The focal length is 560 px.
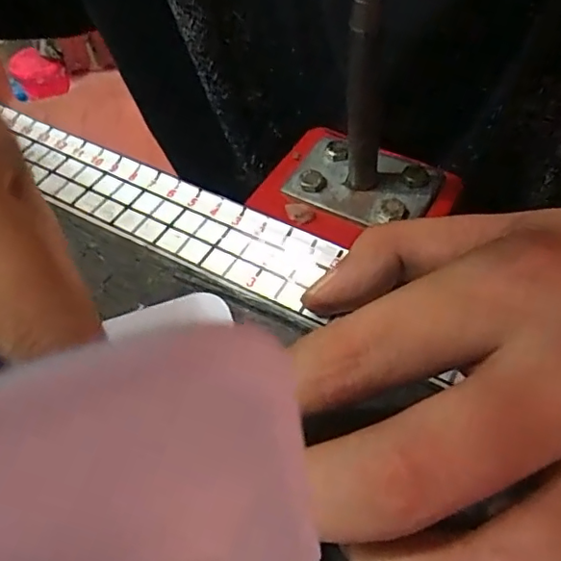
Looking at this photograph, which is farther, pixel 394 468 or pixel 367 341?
pixel 367 341

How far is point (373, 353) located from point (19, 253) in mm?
71

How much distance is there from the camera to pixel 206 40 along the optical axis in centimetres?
24.8

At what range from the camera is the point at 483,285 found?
0.367ft

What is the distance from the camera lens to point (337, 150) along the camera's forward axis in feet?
0.803

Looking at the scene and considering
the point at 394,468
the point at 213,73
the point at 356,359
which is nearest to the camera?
the point at 394,468

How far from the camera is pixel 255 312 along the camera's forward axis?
6.93 inches

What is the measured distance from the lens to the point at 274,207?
23.8 cm

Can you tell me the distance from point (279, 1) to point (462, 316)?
0.551ft

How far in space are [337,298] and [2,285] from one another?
8.9 cm

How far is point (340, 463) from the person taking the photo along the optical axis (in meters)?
0.101

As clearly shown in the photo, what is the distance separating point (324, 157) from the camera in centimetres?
24.6

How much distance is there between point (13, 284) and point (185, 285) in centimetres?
8.2

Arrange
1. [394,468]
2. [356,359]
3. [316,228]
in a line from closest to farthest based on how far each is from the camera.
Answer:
[394,468] < [356,359] < [316,228]

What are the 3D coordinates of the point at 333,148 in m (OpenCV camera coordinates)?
(0.023, -0.058, 0.246)

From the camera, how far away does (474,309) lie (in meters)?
0.111

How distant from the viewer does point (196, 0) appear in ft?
0.771

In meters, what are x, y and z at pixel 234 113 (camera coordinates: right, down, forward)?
(-0.023, -0.082, 0.275)

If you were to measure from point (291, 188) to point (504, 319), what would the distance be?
142 mm

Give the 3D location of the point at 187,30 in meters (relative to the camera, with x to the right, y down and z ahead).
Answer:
(-0.041, -0.110, 0.247)

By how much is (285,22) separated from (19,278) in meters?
0.169

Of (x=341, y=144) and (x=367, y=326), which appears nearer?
(x=367, y=326)

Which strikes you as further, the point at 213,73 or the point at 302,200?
the point at 213,73
